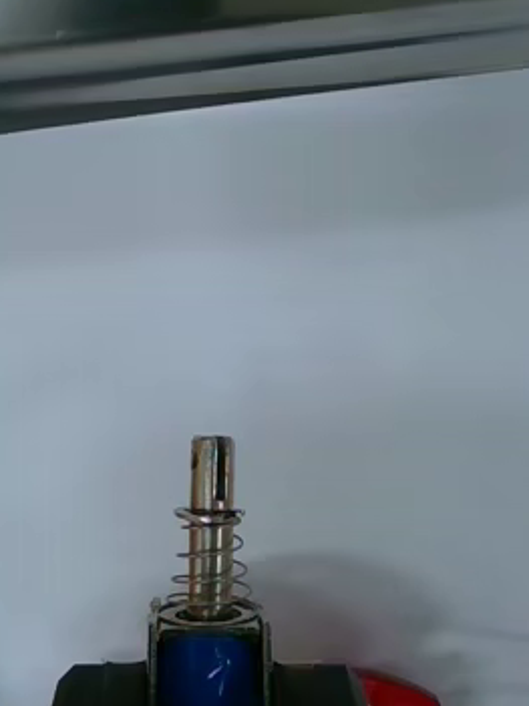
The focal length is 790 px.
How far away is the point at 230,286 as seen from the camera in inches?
5.50

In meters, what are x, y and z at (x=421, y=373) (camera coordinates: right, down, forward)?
(0.030, 0.004, 0.153)

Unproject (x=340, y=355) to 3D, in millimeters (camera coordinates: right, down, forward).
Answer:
(14, 0, 149)

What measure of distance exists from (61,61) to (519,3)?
0.060 m

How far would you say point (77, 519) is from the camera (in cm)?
15.5

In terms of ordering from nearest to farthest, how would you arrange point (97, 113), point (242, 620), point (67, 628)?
point (242, 620), point (97, 113), point (67, 628)

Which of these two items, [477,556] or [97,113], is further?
[477,556]

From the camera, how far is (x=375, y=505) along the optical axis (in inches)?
6.47

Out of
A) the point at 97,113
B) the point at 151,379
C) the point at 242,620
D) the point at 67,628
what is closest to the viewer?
the point at 242,620

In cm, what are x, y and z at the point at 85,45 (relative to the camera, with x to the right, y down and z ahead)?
(-2.3, -3.9, 9.7)

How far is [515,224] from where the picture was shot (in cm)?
14.4

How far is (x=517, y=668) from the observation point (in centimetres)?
19.0

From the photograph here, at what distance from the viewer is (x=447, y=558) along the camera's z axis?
17.3 centimetres

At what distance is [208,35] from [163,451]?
0.080m

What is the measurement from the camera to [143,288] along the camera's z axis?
0.137 meters

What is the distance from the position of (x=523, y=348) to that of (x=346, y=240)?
0.042 meters

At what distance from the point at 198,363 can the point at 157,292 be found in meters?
0.016

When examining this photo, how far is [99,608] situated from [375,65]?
0.119 metres

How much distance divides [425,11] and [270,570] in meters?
0.113

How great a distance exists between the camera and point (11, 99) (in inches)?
4.66

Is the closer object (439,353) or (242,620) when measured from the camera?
(242,620)

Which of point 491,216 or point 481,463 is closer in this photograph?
point 491,216

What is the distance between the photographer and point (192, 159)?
0.129m
